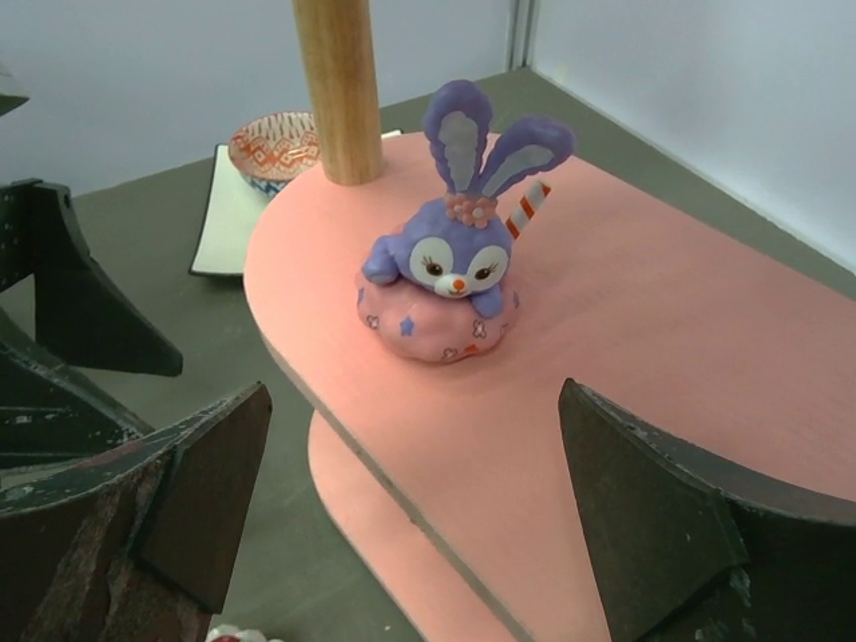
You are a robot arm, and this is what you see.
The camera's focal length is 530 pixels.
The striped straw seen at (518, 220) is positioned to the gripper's right.
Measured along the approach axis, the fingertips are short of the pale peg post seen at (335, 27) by 0.13 meters.
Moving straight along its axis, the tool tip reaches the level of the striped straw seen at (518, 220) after 0.06 meters.
